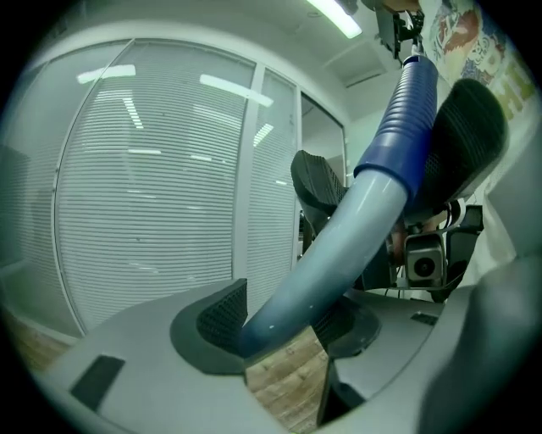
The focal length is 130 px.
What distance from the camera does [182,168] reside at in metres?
0.59

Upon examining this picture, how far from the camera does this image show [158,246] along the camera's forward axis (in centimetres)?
53.4

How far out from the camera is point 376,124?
46.08 inches

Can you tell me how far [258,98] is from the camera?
31.79 inches

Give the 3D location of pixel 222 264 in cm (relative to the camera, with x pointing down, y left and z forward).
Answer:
(29.8, 31.9, 73.1)

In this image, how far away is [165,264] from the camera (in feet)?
1.80

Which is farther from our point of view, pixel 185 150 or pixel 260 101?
pixel 260 101

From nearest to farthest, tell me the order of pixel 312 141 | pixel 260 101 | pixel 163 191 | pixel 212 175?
pixel 163 191 → pixel 212 175 → pixel 260 101 → pixel 312 141

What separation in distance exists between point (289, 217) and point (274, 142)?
60.1cm

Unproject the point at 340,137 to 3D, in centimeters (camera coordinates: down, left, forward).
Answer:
(-120.7, -102.0, 164.1)

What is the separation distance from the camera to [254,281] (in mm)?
853

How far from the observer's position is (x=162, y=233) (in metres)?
0.55

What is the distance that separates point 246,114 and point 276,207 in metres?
0.73

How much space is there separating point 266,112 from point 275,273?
4.234 feet

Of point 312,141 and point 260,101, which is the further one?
point 312,141

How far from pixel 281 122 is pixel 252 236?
3.168 feet

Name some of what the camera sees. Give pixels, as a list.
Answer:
- grey handle [339, 245]

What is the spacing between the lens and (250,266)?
83.6cm
